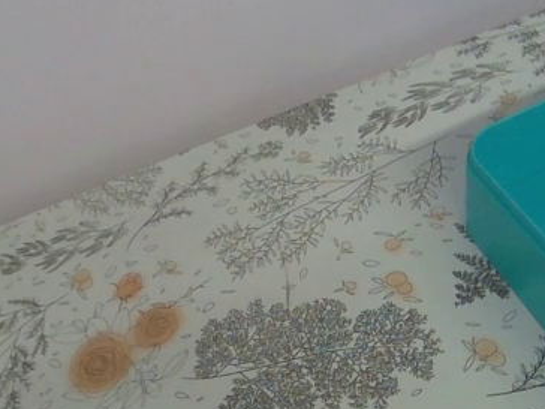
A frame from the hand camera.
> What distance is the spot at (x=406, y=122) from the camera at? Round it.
45 cm.
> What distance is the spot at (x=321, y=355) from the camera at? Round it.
35 cm.
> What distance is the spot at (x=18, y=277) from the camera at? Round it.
43 cm.
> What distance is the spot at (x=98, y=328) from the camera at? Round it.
39 cm.
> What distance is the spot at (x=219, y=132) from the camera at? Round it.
50 cm.
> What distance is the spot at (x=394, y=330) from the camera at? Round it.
35 cm.
